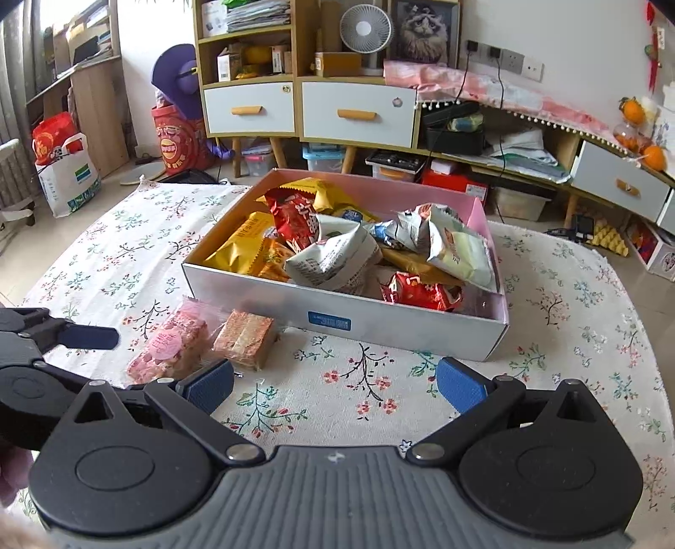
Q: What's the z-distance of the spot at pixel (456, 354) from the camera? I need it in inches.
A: about 8.7 in
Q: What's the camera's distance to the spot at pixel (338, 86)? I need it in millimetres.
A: about 833 mm
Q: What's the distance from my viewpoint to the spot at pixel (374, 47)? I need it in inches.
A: about 31.8 in
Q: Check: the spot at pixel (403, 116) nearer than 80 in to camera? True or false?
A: true
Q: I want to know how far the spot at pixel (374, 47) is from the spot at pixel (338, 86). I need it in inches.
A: about 8.3 in
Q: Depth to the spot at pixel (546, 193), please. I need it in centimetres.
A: about 88.7 cm
